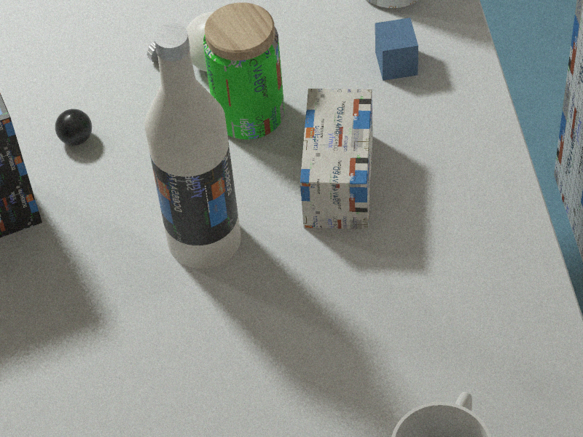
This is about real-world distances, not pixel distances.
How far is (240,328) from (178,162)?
0.193m

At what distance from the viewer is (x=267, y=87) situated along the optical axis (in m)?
1.619

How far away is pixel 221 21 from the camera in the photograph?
5.227 ft

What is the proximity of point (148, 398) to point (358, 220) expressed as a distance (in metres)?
0.285

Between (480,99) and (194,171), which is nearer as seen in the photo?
(194,171)

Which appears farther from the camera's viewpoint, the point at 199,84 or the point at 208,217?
the point at 208,217

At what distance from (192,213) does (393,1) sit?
1.369 feet

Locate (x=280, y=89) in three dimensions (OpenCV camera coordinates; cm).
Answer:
(-1.1, -13.7, 165.0)

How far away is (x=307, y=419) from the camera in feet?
4.811

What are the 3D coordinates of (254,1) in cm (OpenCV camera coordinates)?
(-4.3, -25.2, 180.4)

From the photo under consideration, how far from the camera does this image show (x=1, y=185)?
1.555 meters

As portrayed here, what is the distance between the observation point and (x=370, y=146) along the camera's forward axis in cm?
161.1

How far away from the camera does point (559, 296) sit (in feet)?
5.035

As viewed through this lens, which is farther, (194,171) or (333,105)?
(333,105)

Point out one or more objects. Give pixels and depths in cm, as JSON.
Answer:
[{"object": "bottle", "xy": [191, 159], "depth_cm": 144.0}, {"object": "block", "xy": [396, 49], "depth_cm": 168.3}]

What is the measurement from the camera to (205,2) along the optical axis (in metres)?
1.808

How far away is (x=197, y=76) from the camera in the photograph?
173.9 centimetres

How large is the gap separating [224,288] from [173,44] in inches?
12.05
